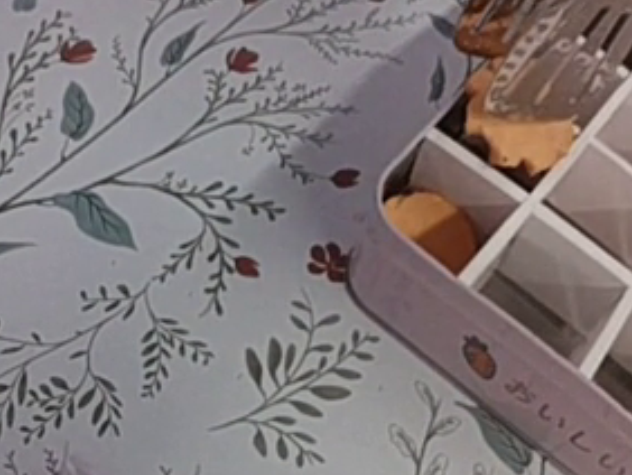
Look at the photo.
**What's the distance to the spot at pixel (615, 375) from the camera position? (in centimeters) Round it.**
The z-distance from the camera to the spot at pixel (615, 375) is 27 centimeters.

**Under 10 centimeters from the camera, the spot at pixel (335, 364)? Answer yes or no.**
No

**Can you tell how far the spot at pixel (370, 314) is from the camera? (in centimeters) Round it.**
The estimated depth of the spot at pixel (370, 314) from the camera is 28 centimeters.

**depth of the spot at pixel (193, 213)
(in centimeters) Round it.**
From the lens, the spot at pixel (193, 213) is about 29 centimeters away.

